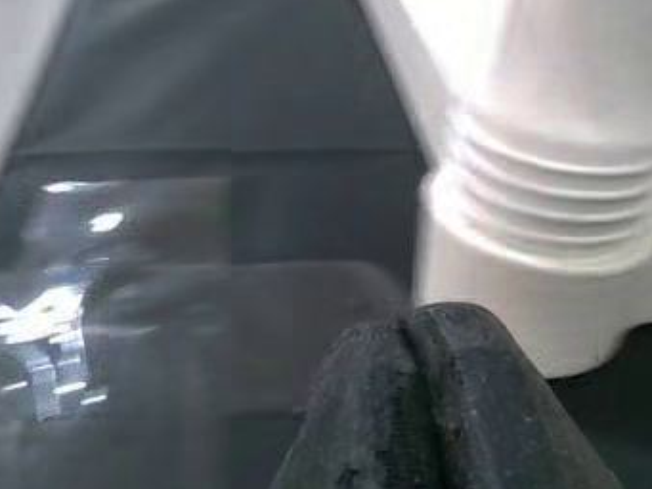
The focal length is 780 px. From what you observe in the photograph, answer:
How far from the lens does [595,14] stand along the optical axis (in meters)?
0.158

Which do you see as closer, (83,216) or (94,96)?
(83,216)

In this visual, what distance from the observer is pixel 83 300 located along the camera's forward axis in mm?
225

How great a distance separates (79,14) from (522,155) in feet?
0.996

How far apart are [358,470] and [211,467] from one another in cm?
12.4

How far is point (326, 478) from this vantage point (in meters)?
0.067

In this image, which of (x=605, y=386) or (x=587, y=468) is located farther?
(x=605, y=386)

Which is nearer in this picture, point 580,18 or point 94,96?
point 580,18

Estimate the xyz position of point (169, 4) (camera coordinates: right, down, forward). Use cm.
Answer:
(-8.2, -12.8, 41.2)

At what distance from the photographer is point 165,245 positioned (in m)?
0.245

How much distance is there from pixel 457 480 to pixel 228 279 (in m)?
0.172

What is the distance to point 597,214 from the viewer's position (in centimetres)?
17.7

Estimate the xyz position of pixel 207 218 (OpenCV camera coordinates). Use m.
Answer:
(-0.039, -0.009, 0.259)

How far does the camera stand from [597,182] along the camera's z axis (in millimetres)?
173

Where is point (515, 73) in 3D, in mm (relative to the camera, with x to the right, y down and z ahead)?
(44, -39, 173)

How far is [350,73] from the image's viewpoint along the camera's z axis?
35.7 centimetres

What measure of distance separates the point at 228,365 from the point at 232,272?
0.039 m

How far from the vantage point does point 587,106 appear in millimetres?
166

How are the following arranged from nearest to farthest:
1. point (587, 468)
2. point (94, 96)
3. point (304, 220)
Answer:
point (587, 468) < point (304, 220) < point (94, 96)

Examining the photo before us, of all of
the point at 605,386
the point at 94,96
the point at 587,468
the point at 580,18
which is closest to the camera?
the point at 587,468

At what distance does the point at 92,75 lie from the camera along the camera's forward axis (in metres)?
0.347

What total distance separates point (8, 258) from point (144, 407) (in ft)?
0.265

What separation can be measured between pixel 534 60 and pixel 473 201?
3.7 cm
